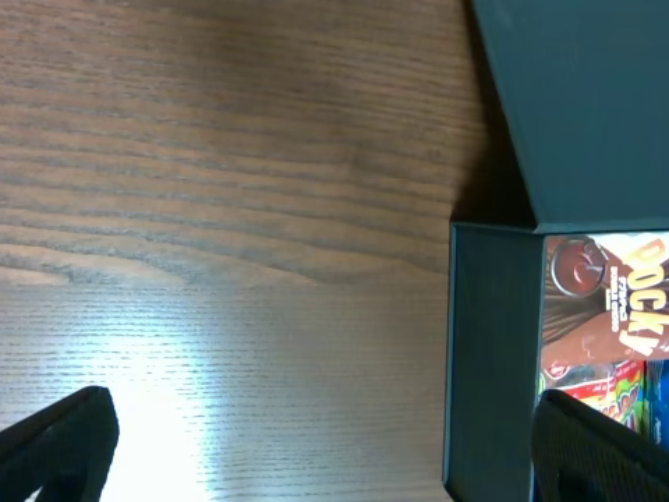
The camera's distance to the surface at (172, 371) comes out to 252 mm.
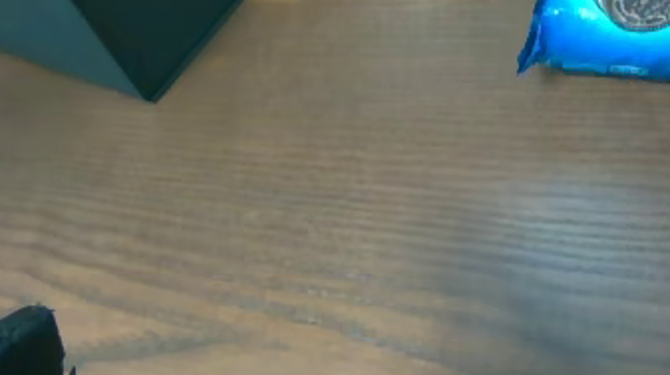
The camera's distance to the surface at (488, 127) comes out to 261 mm.
